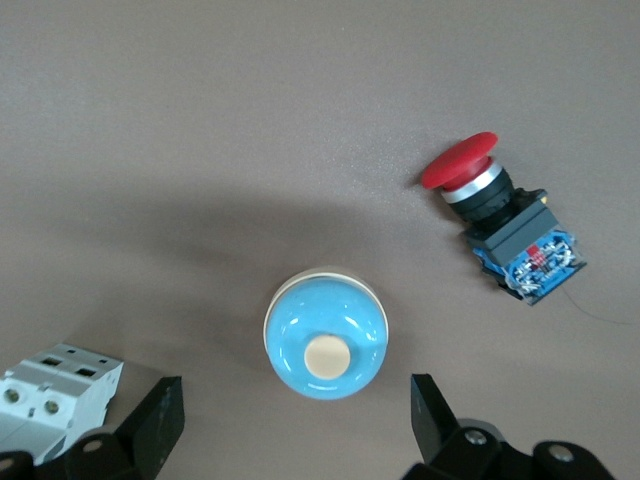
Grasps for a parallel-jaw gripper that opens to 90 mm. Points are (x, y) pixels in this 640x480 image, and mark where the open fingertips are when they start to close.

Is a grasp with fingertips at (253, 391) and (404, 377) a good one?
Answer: No

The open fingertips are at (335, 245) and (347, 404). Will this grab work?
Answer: Yes

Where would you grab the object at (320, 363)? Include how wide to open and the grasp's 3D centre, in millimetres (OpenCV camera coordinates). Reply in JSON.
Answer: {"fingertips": [[244, 330], [404, 325]], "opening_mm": 82, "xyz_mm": [1, 44, 197]}

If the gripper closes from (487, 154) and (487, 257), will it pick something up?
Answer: No

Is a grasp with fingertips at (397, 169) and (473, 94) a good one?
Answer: No

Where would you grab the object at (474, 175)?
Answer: [[445, 253], [541, 176]]

